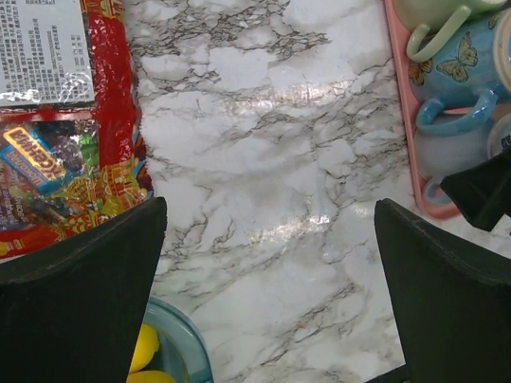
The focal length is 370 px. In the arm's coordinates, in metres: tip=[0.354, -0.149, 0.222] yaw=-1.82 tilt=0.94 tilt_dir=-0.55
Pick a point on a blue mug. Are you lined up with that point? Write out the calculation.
Blue mug: pixel (502, 58)
Where the gripper would land, going straight down: (196, 182)
Gap right in the picture: about 0.238 m
Gap up in the picture: about 0.105 m
Picture right, in the arm's axes = (cos(yaw), sin(yaw)) = (cos(-1.82), sin(-1.82)) = (-0.247, -0.969)
Picture up, in the arm's axes = (-sin(yaw), cos(yaw)) = (0.969, -0.247)
Move = gap right * picture right + gap up * picture up = 0.238 * (-0.247, -0.969) + 0.105 * (0.969, -0.247) = (0.043, -0.257) m
Target = tip + move = (0.354, -0.149) + (0.043, -0.257) = (0.397, -0.406) m
Distance to move = sqrt(0.043^2 + (-0.257)^2) = 0.261 m
Lined up (within 0.02 m)? 0.261 >= 0.02, so no
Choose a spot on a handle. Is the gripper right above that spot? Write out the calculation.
Handle: pixel (418, 55)
Where the gripper would land, going straight down: (196, 182)
Gap right in the picture: about 0.218 m
Gap up in the picture: about 0.126 m
Picture right, in the arm's axes = (cos(yaw), sin(yaw)) = (cos(-1.82), sin(-1.82)) = (-0.247, -0.969)
Picture up, in the arm's axes = (-sin(yaw), cos(yaw)) = (0.969, -0.247)
Move = gap right * picture right + gap up * picture up = 0.218 * (-0.247, -0.969) + 0.126 * (0.969, -0.247) = (0.068, -0.242) m
Target = tip + move = (0.354, -0.149) + (0.068, -0.242) = (0.422, -0.391) m
Distance to move = sqrt(0.068^2 + (-0.242)^2) = 0.251 m
Lined up (within 0.02 m)? 0.251 >= 0.02, so no
